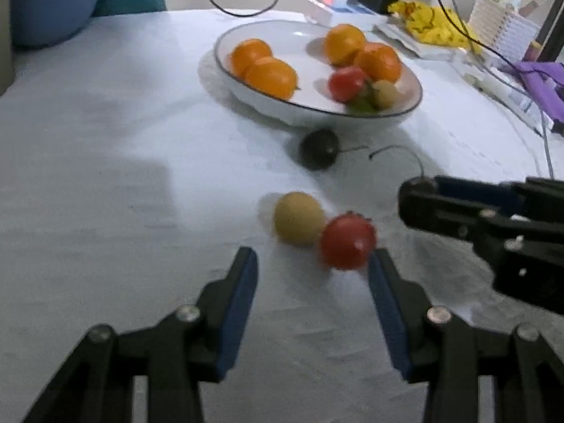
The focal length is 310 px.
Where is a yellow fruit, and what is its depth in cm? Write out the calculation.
Position in the image: (297, 217)
Endpoints: (287, 244), (309, 194)
Size in pixels = √((309 - 287)² + (244 - 194)²) = 55 px
Physical size ≈ 2.7 cm
Depth = focal length · physical size / size in pixels = 310 · 2.7 / 55 = 15.2 cm
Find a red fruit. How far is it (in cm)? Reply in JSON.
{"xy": [347, 242], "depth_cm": 13.8}
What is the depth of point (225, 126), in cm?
20.3
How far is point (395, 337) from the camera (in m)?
0.080
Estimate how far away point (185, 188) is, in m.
0.161
